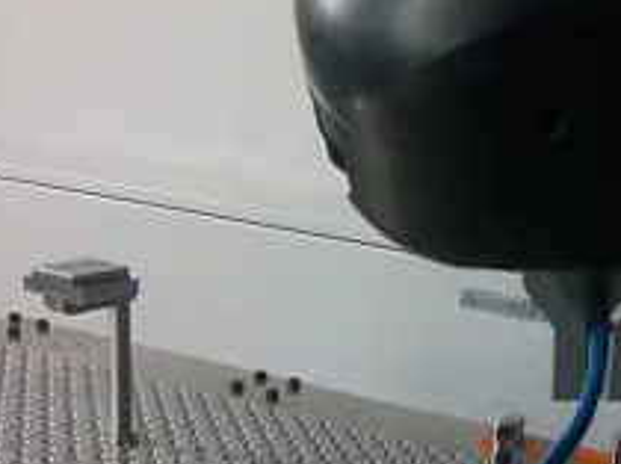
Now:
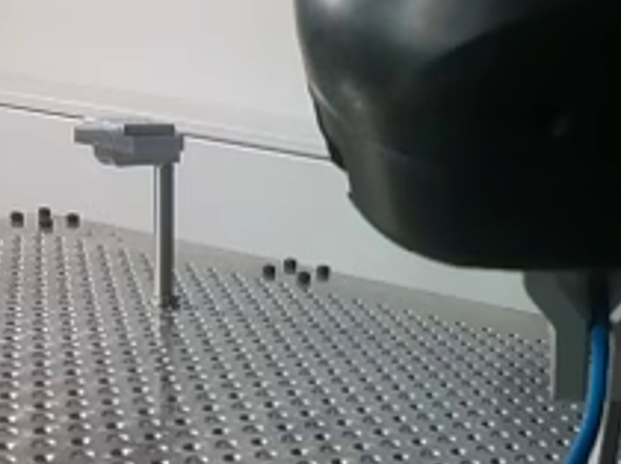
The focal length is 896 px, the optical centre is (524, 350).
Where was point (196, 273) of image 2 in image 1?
[161, 394]
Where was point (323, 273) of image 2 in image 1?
[294, 386]
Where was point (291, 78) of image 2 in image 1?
[279, 144]
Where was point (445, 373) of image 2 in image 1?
out of view
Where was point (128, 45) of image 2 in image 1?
[117, 110]
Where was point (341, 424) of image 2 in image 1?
out of view
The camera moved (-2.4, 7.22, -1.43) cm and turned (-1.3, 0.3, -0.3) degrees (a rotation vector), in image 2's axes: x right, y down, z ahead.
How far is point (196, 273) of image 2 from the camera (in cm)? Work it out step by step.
In image 1: (161, 394)
Lens distortion: small
With the camera's turn undone = (161, 394) rotated by (1.3, -0.3, 0.3) degrees = (156, 372)
Shift in y = 372 − 273 = 99 px
Pixels from centre = 372 − 350 = 22 px
Depth = (focal length × move down − pixels from centre × move ahead) ÷ shift = (896 × 7.22 − 22 × (-1.43)) ÷ 99 = (6469.12 − (-31.46)) ÷ 99 = 6500.58 ÷ 99 = 65.7 cm
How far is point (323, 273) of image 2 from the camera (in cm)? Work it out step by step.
In image 1: (294, 386)
Lens distortion: small
With the camera's turn undone = (294, 386) rotated by (1.3, -0.3, 0.3) degrees = (289, 364)
Shift in y = 364 − 273 = 91 px
Pixels from centre = 364 − 350 = 14 px
Depth = (focal length × move down − pixels from centre × move ahead) ÷ shift = (896 × 7.22 − 14 × (-1.43)) ÷ 91 = (6469.12 − (-20.02)) ÷ 91 = 6489.14 ÷ 91 = 71.3 cm
